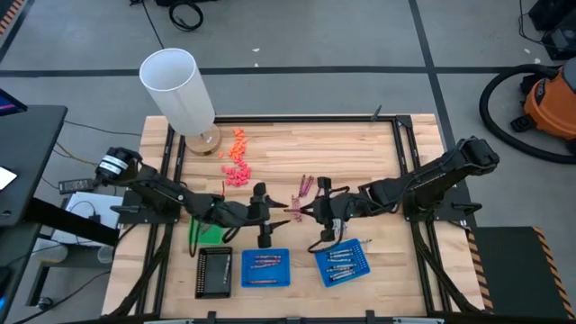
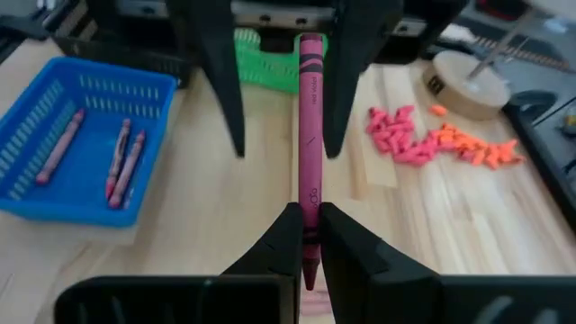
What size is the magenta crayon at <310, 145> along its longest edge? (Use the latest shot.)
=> 8.7 centimetres
